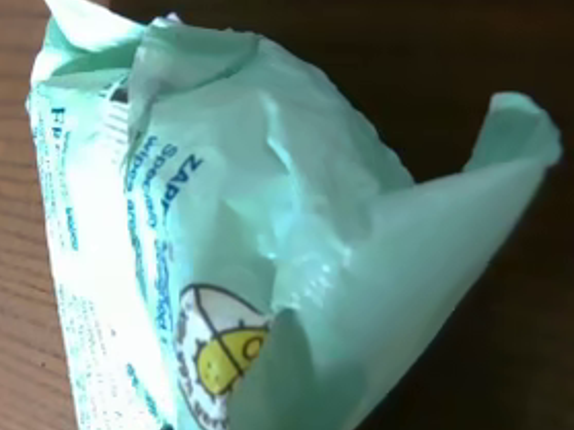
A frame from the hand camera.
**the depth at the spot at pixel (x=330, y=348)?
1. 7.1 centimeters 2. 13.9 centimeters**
1. 7.1 centimeters

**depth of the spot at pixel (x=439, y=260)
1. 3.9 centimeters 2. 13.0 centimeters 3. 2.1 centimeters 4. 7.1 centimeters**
4. 7.1 centimeters

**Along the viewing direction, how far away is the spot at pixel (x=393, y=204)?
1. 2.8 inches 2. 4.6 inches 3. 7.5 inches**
1. 2.8 inches

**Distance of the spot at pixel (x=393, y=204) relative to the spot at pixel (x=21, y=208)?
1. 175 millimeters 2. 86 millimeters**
2. 86 millimeters

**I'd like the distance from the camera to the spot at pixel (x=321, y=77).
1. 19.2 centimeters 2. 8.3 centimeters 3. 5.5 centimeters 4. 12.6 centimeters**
2. 8.3 centimeters

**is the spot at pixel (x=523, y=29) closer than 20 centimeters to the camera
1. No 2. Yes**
2. Yes

